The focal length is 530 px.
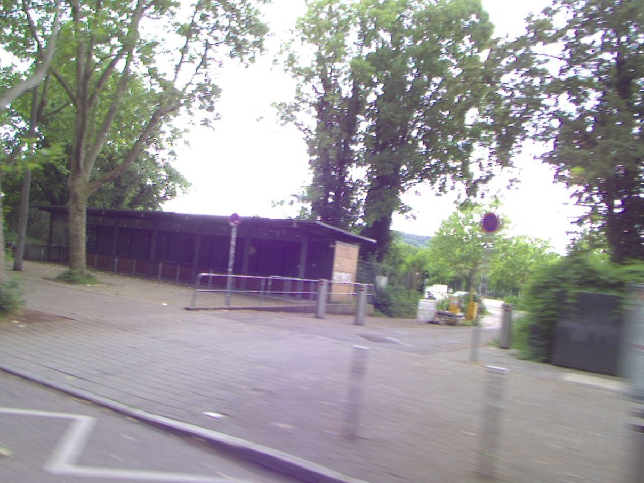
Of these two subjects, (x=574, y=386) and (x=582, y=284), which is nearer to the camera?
(x=574, y=386)

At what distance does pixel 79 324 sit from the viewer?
32.2 ft

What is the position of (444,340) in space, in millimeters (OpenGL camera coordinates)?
(3634, -2853, -15830)

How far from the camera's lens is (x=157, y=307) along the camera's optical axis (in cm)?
1406

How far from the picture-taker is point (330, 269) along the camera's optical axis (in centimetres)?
2330

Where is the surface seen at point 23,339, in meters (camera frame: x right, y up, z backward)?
(-4.86, -1.52, -8.17)

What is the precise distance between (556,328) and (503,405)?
5484 millimetres

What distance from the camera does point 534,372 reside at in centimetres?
1032

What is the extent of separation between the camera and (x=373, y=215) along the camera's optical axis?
28.9 meters

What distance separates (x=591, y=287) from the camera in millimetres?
11892

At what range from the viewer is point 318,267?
23.6 meters

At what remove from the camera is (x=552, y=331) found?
12.2m

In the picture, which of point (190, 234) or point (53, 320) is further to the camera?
point (190, 234)

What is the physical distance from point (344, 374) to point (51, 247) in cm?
2492

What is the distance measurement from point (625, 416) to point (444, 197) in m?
27.4

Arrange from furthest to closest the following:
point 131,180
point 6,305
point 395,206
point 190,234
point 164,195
point 164,195, point 131,180, point 395,206, point 190,234, point 6,305

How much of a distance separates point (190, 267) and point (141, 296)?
10.6 m

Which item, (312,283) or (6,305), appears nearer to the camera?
(6,305)

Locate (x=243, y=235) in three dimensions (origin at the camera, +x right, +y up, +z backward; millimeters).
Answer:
(-3617, 245, -23995)

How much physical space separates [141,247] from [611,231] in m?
23.3

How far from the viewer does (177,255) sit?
27755mm

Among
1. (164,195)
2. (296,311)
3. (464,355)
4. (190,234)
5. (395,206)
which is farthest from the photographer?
(164,195)

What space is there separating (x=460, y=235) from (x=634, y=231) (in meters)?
26.2
